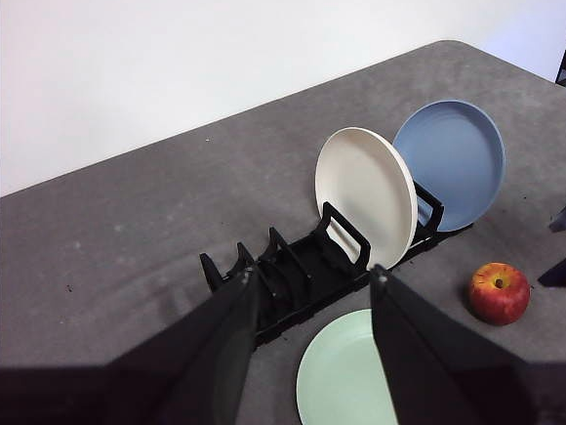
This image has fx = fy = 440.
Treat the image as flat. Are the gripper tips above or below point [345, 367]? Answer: above
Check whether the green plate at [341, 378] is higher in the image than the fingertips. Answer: no
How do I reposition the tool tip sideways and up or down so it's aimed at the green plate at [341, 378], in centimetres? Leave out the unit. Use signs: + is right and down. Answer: [3.1, 32.3]
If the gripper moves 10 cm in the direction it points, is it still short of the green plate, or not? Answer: yes
